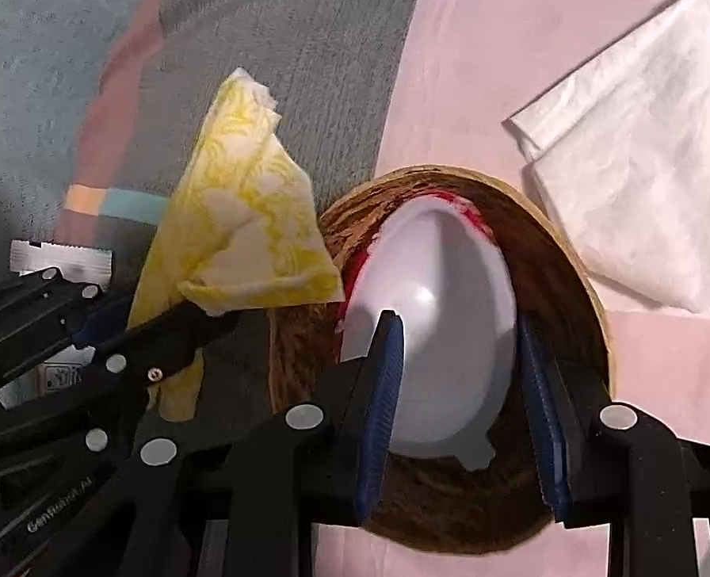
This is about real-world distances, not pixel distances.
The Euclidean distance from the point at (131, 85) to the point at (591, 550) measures 301 millimeters.
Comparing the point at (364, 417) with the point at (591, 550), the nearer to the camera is the point at (364, 417).
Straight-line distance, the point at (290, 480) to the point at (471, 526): 67 millimeters.
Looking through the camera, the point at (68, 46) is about 279 millimeters away.
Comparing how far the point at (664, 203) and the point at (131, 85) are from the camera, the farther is the point at (131, 85).
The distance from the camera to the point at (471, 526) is 115 millimeters.
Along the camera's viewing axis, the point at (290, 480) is 71 millimeters out.
